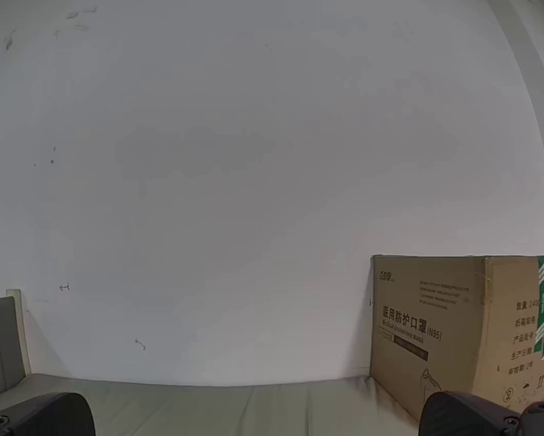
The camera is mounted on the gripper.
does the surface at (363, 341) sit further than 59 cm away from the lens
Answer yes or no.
yes
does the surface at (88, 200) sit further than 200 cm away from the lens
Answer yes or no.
no
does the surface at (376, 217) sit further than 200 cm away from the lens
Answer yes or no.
no
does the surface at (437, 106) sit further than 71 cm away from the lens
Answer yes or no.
yes
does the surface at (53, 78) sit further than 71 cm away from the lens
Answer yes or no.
yes
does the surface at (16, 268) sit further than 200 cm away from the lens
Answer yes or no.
no
